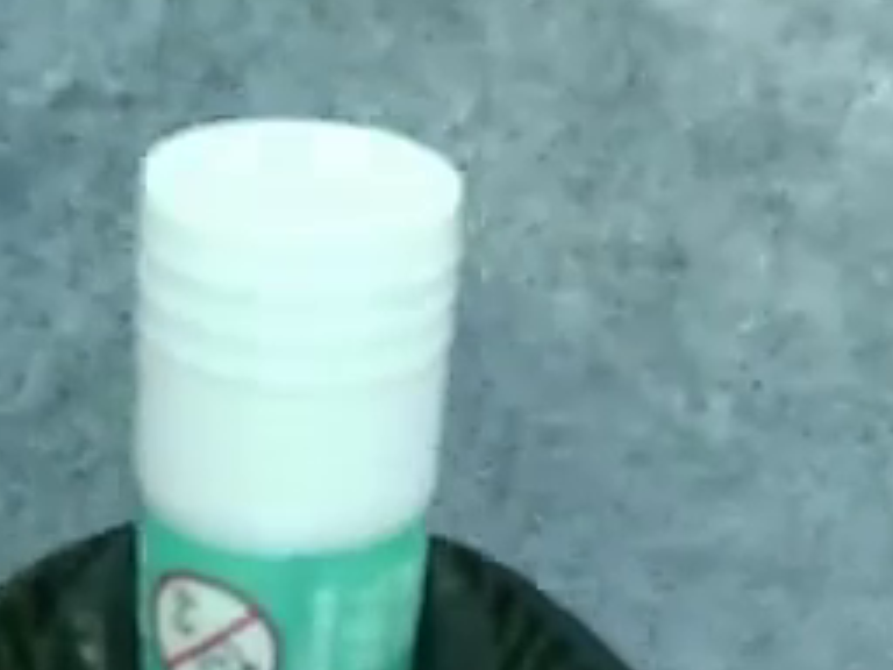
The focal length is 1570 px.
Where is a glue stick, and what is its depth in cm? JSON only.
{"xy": [301, 239], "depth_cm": 10.1}
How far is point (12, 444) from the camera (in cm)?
15.4
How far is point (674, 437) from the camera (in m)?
0.152
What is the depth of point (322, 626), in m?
0.111
